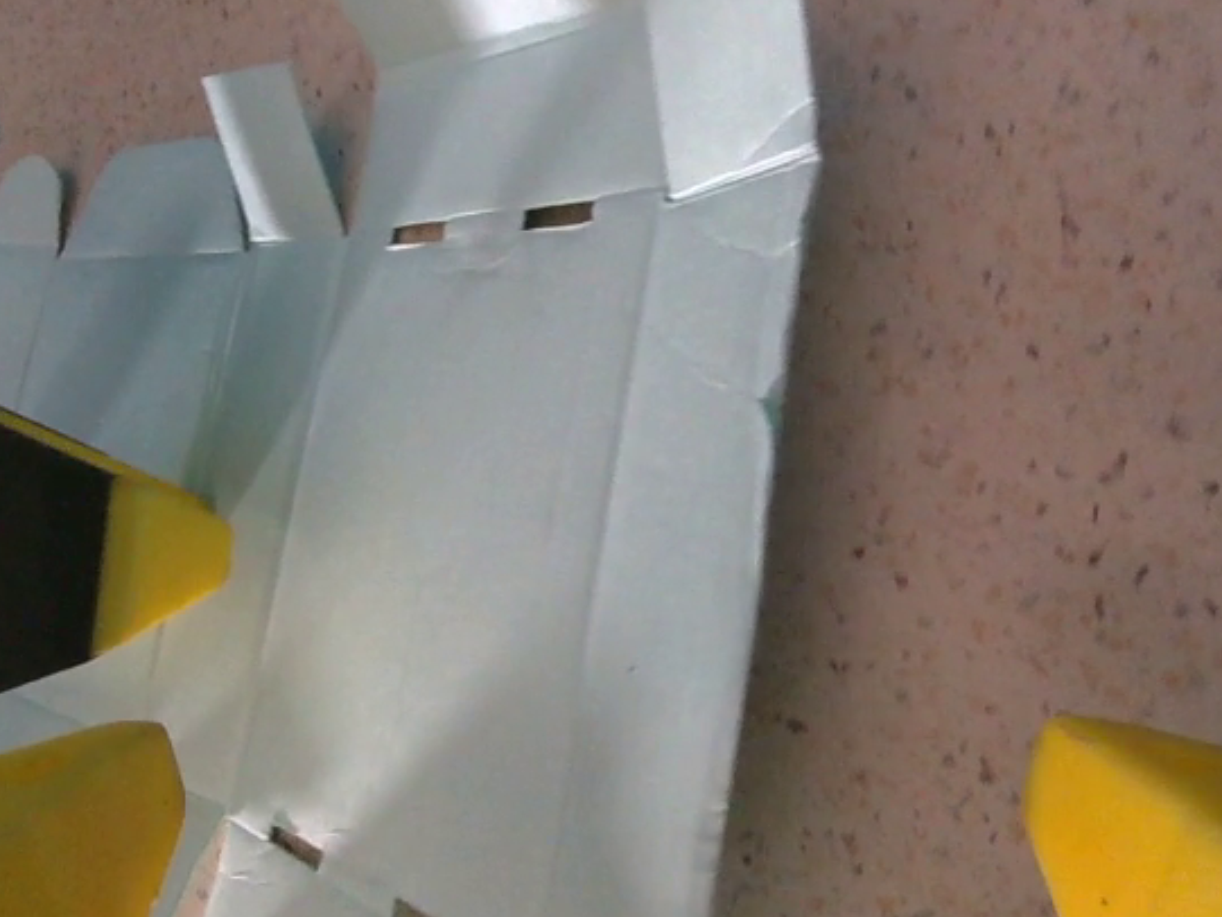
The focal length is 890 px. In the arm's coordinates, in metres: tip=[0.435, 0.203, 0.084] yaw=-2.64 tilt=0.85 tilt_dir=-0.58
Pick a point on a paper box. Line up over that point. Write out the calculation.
Paper box: at (470, 416)
Where the gripper would land: (792, 729)
Offset right in the picture ≈ -0.066 m
Offset up in the picture ≈ 0.065 m
Picture right, in the arm's axes = (cos(yaw), sin(yaw)) = (cos(-2.64), sin(-2.64)) = (-0.877, -0.481)
Picture up, in the arm's axes = (-sin(yaw), cos(yaw)) = (0.481, -0.877)
Move = offset right · picture right + offset up · picture up = -0.066 · (-0.877, -0.481) + 0.065 · (0.481, -0.877) = (0.089, -0.025) m
New position = tip + move = (0.435, 0.203) + (0.089, -0.025) = (0.524, 0.178) m
Distance to move = √(0.089² + (-0.025)²) = 0.092 m
Already lined up (within 0.02 m)? 0.092 ≥ 0.02, so no
